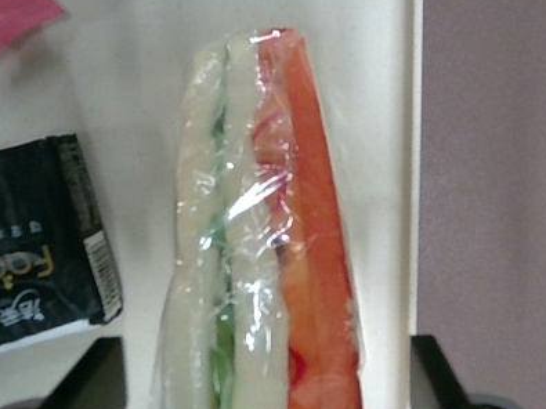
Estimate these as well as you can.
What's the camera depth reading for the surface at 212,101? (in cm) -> 17.7 cm
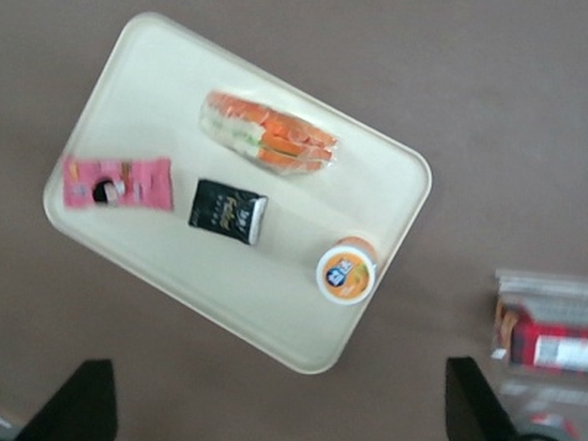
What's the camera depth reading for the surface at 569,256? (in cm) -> 56.3 cm
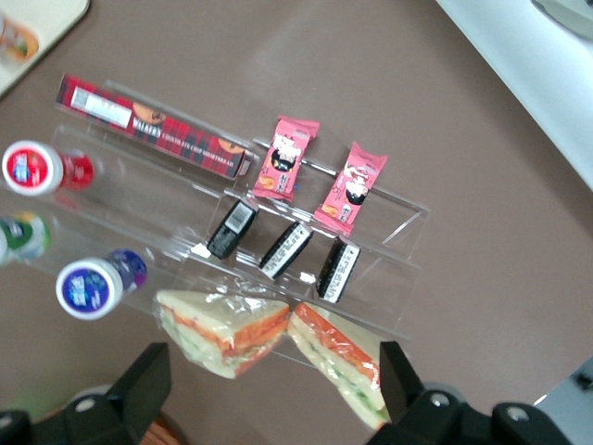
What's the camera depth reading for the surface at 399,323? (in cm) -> 57.6 cm
